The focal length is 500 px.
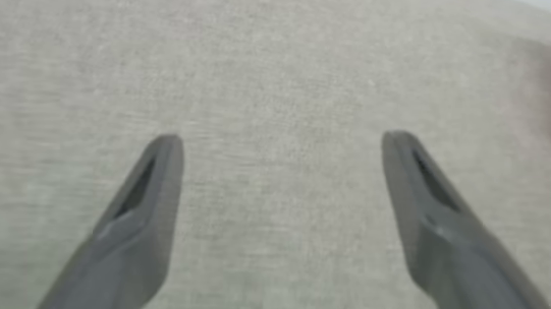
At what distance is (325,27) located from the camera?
0.936 ft

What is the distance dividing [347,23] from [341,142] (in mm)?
99

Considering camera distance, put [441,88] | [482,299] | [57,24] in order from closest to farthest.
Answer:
1. [482,299]
2. [57,24]
3. [441,88]

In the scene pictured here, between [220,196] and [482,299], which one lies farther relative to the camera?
[220,196]

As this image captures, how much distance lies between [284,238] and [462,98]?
0.147 m

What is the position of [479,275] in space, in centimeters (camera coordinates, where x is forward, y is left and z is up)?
(7.2, -2.8, -1.7)

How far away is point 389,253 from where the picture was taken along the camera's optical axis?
20.4cm

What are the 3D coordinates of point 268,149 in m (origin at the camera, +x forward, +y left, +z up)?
(0.216, 0.003, 0.002)

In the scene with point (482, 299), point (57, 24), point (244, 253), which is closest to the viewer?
point (482, 299)

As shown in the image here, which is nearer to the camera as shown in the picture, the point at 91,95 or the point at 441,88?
the point at 91,95

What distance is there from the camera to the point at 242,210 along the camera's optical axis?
196 mm

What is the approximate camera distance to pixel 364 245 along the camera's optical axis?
0.202 metres

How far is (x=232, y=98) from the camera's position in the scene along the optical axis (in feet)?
0.747

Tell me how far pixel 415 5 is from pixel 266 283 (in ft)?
0.783

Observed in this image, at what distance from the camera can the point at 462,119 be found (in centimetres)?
26.8

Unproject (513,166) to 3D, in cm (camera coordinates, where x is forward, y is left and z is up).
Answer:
(25.7, -12.1, -0.6)

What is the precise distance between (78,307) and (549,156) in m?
0.265

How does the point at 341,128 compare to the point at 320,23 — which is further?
the point at 320,23

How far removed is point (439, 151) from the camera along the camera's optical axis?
24.6 cm

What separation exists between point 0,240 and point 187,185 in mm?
63

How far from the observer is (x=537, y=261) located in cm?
22.5

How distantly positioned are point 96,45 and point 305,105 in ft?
0.326

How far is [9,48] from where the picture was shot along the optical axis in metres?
0.210
